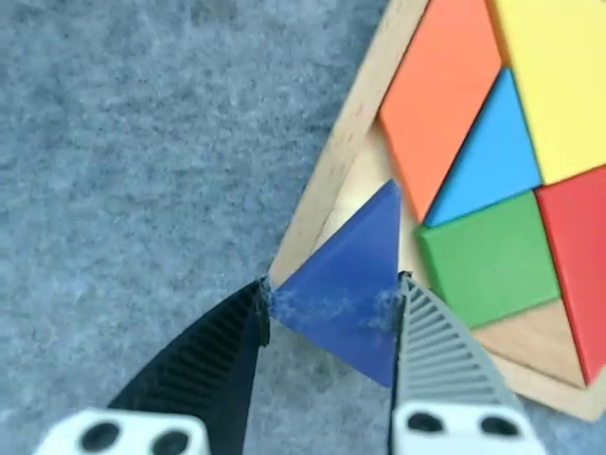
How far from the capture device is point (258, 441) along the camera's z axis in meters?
0.155

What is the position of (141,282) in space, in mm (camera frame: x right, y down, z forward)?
(-53, 18, 142)

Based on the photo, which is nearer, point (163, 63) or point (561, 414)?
point (163, 63)

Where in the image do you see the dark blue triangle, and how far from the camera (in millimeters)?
(349,296), 115 millimeters

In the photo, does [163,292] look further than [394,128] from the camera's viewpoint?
Yes

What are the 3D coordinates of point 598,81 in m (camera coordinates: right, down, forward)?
(0.082, -0.040, 0.118)

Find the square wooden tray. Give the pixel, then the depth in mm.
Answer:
(333, 151), 125 mm

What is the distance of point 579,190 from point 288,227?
0.085 meters

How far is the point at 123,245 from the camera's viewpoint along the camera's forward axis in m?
0.140

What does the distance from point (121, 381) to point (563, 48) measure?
0.173 m

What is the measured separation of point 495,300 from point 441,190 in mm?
38

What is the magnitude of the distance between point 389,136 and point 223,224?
0.058 metres

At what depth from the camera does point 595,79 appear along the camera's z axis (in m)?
0.118

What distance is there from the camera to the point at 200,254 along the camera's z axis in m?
0.140

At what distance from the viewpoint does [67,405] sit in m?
0.153

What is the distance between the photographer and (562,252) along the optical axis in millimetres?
128

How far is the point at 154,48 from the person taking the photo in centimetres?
12.7

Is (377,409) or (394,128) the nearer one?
(394,128)

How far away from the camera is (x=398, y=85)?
121 mm
